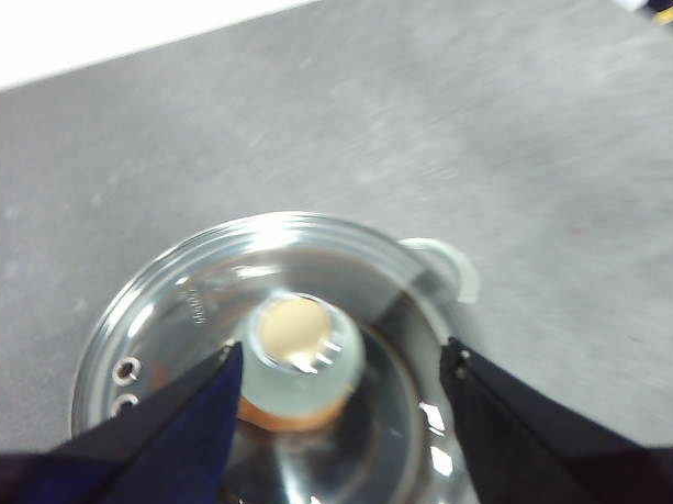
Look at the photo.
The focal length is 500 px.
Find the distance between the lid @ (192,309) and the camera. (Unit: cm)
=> Roughly 33.9 cm.
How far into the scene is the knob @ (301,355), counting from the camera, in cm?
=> Roughly 24.1 cm.
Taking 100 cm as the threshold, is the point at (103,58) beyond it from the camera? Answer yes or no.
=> No.
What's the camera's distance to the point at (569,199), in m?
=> Roughly 0.559 m.
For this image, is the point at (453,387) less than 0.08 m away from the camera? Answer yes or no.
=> No.
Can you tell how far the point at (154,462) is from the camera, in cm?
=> Roughly 8.3 cm.
